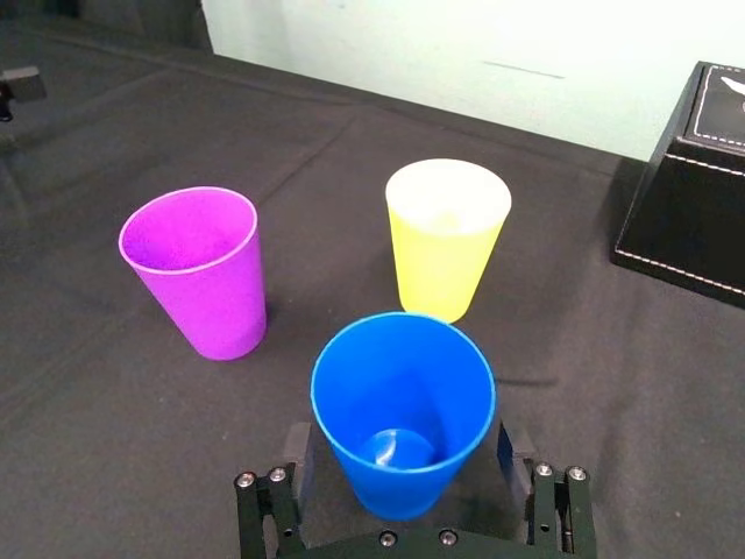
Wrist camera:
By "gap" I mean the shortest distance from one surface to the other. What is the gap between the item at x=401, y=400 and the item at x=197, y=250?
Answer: Approx. 6.5 centimeters
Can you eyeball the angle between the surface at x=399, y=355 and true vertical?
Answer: Approx. 7°
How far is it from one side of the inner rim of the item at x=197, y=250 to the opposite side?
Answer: Approx. 6.0 centimeters
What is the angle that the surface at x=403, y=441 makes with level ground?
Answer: Approx. 3°
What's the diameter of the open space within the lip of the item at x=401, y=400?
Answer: Approx. 6.0 centimeters
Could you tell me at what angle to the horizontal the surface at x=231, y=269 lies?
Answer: Approx. 83°
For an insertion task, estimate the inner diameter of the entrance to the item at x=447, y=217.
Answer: Approx. 5.9 centimeters
